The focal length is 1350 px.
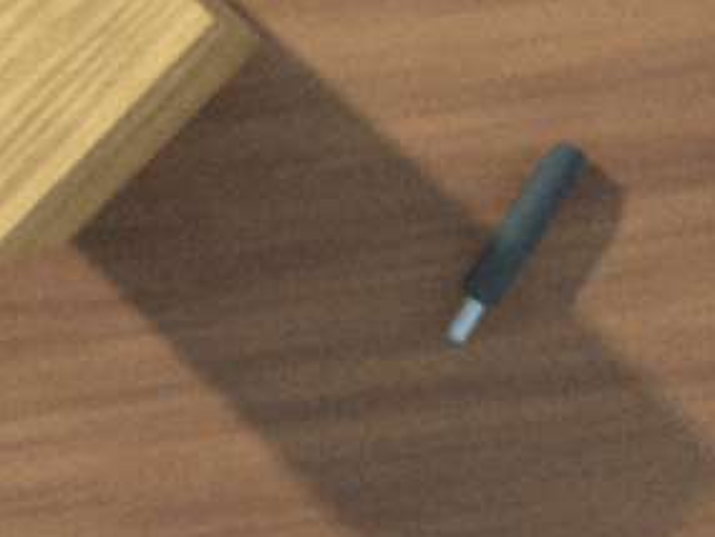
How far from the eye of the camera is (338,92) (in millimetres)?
300

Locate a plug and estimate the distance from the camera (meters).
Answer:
(514, 238), 0.292 meters

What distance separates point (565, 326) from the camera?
30.3 cm

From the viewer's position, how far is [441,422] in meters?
0.31

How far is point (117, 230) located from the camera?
306mm

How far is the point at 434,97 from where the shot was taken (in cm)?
29.9
